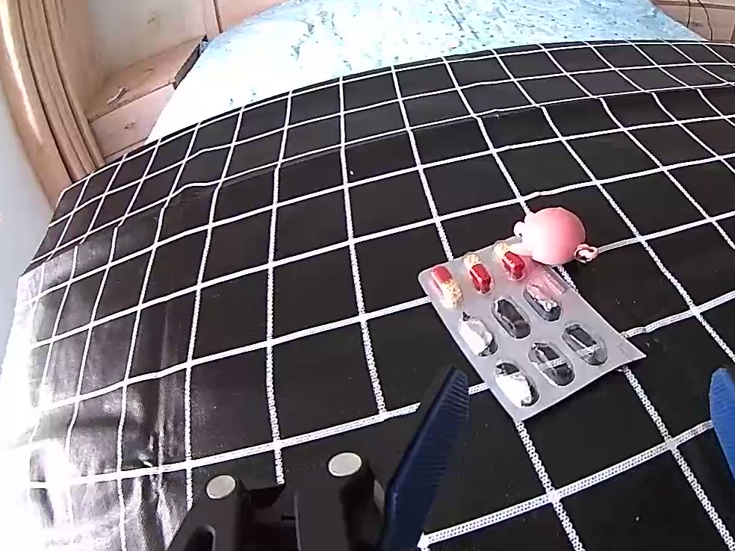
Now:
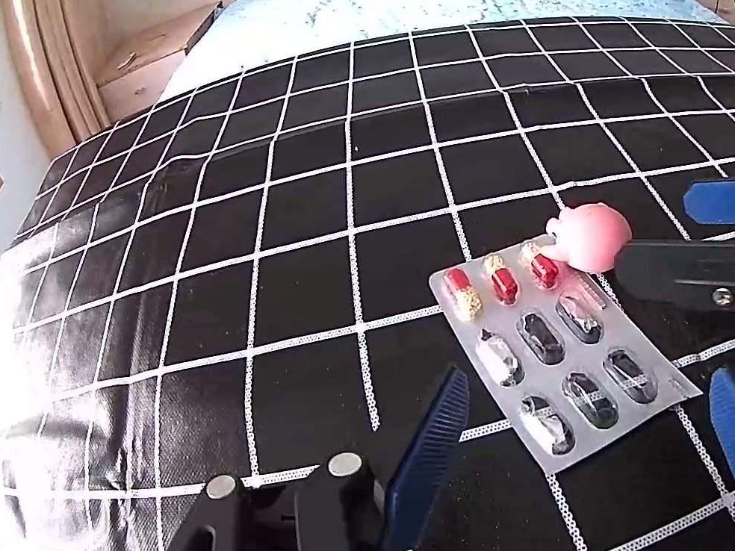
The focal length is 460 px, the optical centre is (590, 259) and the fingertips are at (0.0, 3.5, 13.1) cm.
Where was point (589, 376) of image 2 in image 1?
[551, 346]
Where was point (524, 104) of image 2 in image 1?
[496, 126]
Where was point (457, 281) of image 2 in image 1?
[441, 276]
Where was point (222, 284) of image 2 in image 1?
[240, 290]
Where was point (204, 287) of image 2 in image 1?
[223, 293]
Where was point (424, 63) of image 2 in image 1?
[407, 94]
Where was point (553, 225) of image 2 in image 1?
[519, 228]
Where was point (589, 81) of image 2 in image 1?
[554, 103]
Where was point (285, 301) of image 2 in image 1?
[298, 299]
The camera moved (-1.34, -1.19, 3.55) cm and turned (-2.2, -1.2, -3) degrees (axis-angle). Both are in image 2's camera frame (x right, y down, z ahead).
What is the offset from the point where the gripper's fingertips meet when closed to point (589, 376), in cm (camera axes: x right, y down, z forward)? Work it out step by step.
Match in image 1: (551, 346)
Lens distortion: small
Corrected for the turn = (551, 346) rotated by (2.2, 1.2, 3) degrees = (557, 326)
Parallax in y = 326 - 376 = -50 px
Pixels from centre = 326 - 259 = 67 px
Depth = (focal length × move down - pixels from centre × move ahead) / parallax = (460 × (-1.19) - 67 × 3.55) / (-50) = (-547.4 - 237.85) / (-50) = -785.25 / (-50) = 15.7 cm
Right of the camera = (x - centre x) × depth / focal length = (589 - 590) × 15.7 / 460 = 0.0 cm
Down from the camera = (y - centre y) × depth / focal length = (376 - 259) × 15.7 / 460 = 4.0 cm
Offset = (right, down, depth) - fingertips = (0.0, 4.0, 15.7) - (0.0, 3.5, 13.1) = (0.0, 0.5, 2.6) cm
Between the fingers? no
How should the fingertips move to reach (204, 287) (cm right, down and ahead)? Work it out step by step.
Match in image 1: (223, 293)
Lens distortion: too large to triangulate
Estimated depth ≈ 14.7 cm
Right of the camera ≈ -16.9 cm
Down from the camera ≈ 1.2 cm
Offset = (right, down, depth) - fingertips = (-16.9, 1.2, 14.7) - (0.0, 3.5, 13.1) = (-16.9, -2.3, 1.6) cm
Between the fingers? no
